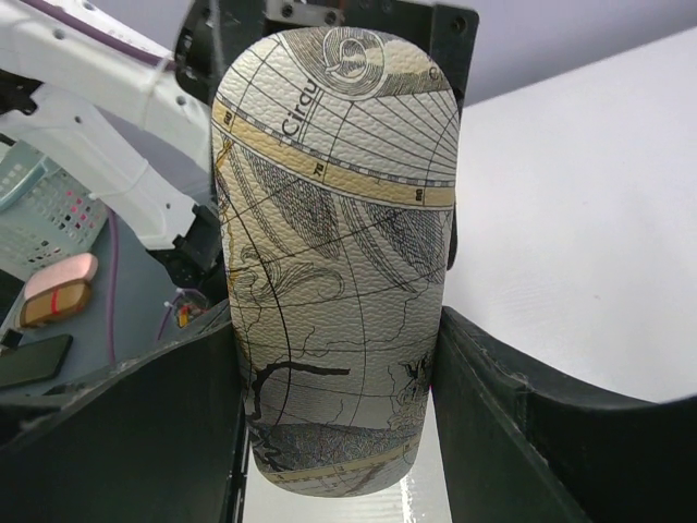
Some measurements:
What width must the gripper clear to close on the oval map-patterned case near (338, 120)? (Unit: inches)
roughly 2 in
